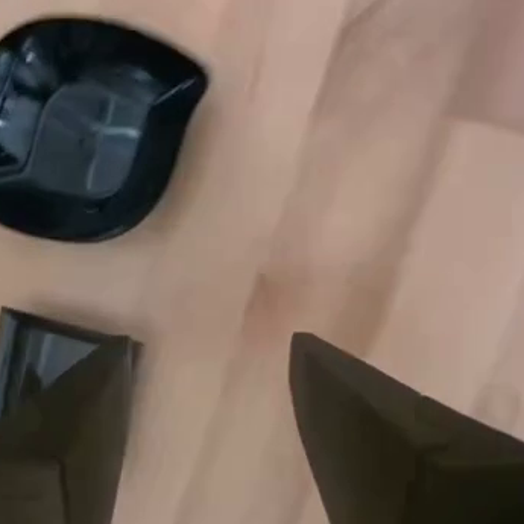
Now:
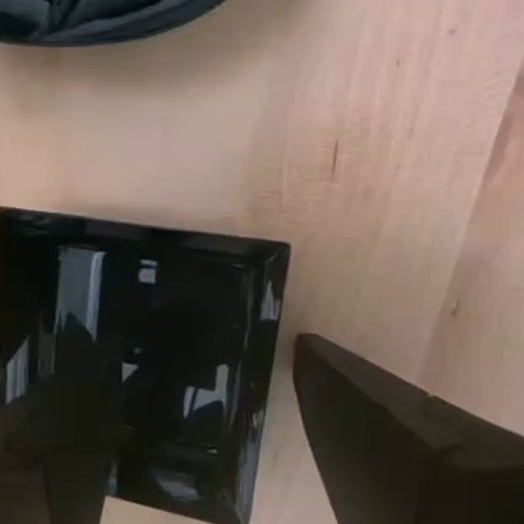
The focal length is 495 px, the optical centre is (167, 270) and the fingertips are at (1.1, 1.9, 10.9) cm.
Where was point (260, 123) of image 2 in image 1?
[144, 276]
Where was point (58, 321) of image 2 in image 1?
[24, 368]
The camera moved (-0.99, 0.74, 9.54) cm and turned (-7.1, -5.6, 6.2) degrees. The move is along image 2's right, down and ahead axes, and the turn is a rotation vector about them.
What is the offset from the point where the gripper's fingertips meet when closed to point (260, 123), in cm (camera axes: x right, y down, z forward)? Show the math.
Match in image 1: (144, 276)
Lens distortion: small
With the camera's turn undone = (144, 276) rotated by (7.1, 5.6, -6.2) degrees = (190, 214)
Shift in y = 214 − 123 = 91 px
Pixels from centre = 214 − 270 = -56 px
Depth = (focal length × move down − pixels from centre × move ahead) ÷ shift = (495 × 0.74 − (-56) × 9.54) ÷ 91 = (366.3 − (-534.24)) ÷ 91 = 900.54 ÷ 91 = 9.9 cm
Right of the camera = (x − centre x) × depth ÷ focal length = (260 − 167) × 9.9 ÷ 495 = 1.9 cm
Down from the camera = (y − centre y) × depth ÷ focal length = (123 − 270) × 9.9 ÷ 495 = -2.9 cm
Offset = (right, down, depth) − fingertips = (1.9, -2.9, 9.9) − (1.1, 1.9, 10.9) = (0.8, -4.8, -1.0) cm
If I closed now, would that point be between the fingertips? no
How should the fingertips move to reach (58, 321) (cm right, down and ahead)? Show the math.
Match in image 1: (24, 368)
Lens distortion: small
With the camera's turn undone = (24, 368) rotated by (7.1, 5.6, -6.2) degrees = (85, 316)
Shift in x = 85 − 58 = 27 px
Pixels from centre = 85 − 167 = -82 px
Depth = (focal length × move right − pixels from centre × move ahead) ÷ shift = (495 × (-0.99) − (-82) × 9.54) ÷ 27 = (-490.05 − (-782.28)) ÷ 27 = 292.23 ÷ 27 = 10.8 cm
Right of the camera = (x − centre x) × depth ÷ focal length = (58 − 167) × 10.8 ÷ 495 = -2.4 cm
Down from the camera = (y − centre y) × depth ÷ focal length = (321 − 270) × 10.8 ÷ 495 = 1.1 cm
Offset = (right, down, depth) − fingertips = (-2.4, 1.1, 10.8) − (1.1, 1.9, 10.9) = (-3.5, -0.8, -0.1) cm
If I closed now, would that point be between the fingertips? maybe
